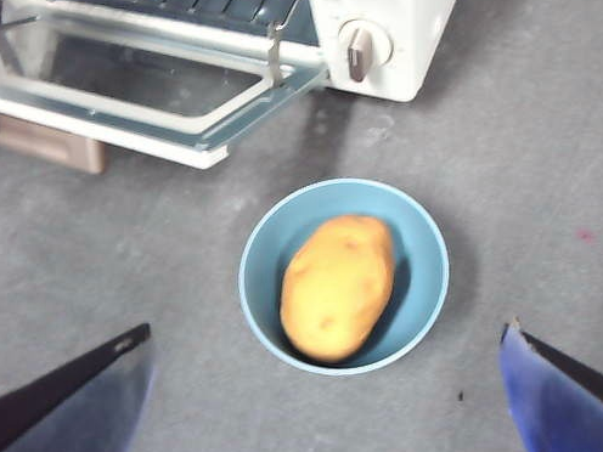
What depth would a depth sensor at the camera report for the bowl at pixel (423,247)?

331 millimetres.

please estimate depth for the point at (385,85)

386 millimetres.

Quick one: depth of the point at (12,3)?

490 millimetres.

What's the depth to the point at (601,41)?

418 millimetres.

